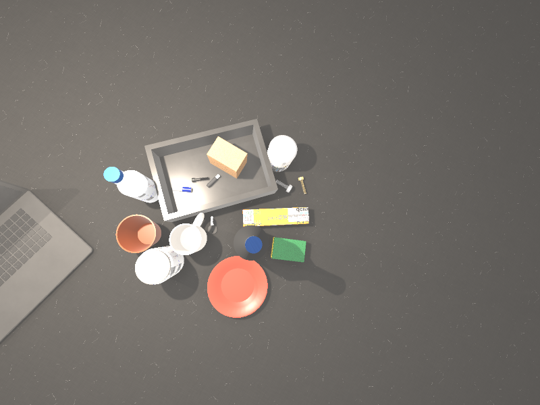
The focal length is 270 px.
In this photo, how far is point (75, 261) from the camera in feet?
2.330

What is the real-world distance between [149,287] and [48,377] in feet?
1.033

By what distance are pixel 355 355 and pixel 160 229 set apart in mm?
647

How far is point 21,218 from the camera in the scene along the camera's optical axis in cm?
70.7

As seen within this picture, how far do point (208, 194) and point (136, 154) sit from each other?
22.9 centimetres

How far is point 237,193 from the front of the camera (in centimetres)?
78.3

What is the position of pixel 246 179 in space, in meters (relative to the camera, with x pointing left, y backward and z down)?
(0.067, -0.791, -0.067)

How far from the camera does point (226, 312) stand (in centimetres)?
72.8

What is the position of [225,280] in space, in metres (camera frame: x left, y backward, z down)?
(0.121, -0.752, 0.214)

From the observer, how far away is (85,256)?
71.4cm

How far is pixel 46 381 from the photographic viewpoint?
2.241 feet

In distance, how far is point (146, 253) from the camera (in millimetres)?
605

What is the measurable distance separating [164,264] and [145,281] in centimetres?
5.3

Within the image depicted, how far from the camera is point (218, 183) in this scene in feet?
2.562

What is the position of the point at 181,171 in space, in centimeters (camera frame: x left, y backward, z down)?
(24.9, -77.4, -8.9)

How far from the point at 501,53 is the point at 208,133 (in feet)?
3.375

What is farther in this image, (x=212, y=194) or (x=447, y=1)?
(x=447, y=1)

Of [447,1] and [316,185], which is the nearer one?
[316,185]

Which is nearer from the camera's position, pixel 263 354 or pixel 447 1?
pixel 263 354

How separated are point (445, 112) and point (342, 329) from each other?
2.479 ft

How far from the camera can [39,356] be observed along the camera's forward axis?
688 millimetres
